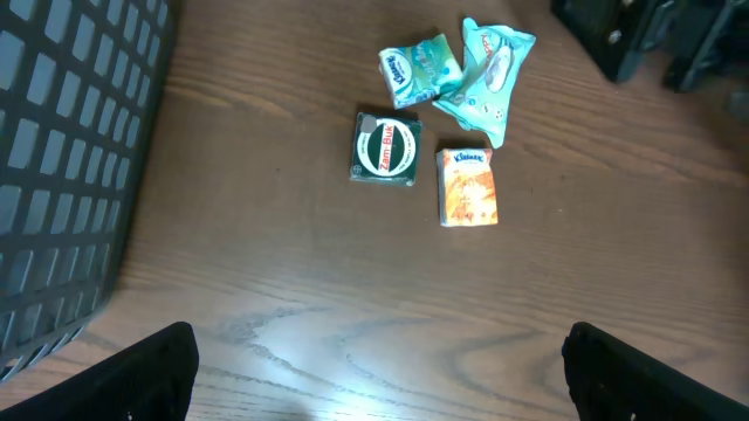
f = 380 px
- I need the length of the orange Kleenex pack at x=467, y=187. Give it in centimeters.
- Physically, the orange Kleenex pack at x=467, y=187 is about 7.4 centimeters in length.
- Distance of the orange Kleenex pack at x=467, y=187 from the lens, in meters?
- The orange Kleenex pack at x=467, y=187 has a depth from the camera of 0.356 meters.
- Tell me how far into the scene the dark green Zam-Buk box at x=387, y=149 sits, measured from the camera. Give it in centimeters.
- The dark green Zam-Buk box at x=387, y=149 has a depth from the camera of 36.2 centimeters.
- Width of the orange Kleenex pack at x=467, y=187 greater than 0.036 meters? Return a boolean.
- True
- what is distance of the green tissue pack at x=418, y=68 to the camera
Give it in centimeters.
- The estimated depth of the green tissue pack at x=418, y=68 from the camera is 35.7 centimeters.
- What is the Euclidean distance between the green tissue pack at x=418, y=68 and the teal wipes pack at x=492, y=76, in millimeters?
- The segment joining the green tissue pack at x=418, y=68 and the teal wipes pack at x=492, y=76 has a length of 72 millimeters.
